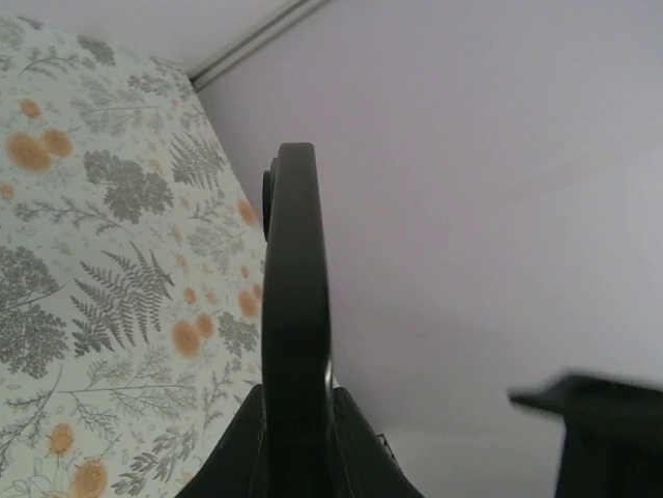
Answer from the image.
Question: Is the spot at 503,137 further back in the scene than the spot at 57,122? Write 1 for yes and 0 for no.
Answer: 1

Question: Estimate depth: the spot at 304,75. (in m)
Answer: It's about 0.740 meters away.

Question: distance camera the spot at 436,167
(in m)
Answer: Somewhere near 0.724 meters.

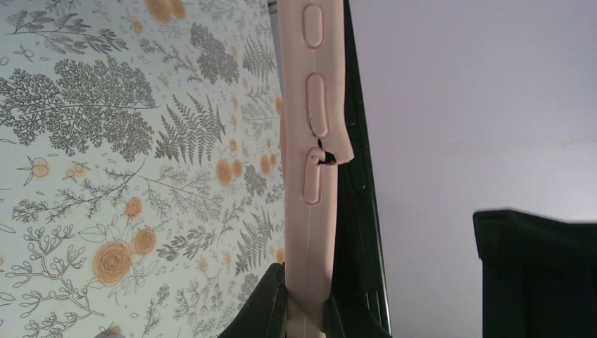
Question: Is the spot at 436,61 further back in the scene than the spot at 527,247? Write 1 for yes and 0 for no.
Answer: 1

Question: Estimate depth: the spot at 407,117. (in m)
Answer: It's about 0.715 meters away.

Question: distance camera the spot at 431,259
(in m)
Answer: Somewhere near 0.751 meters.

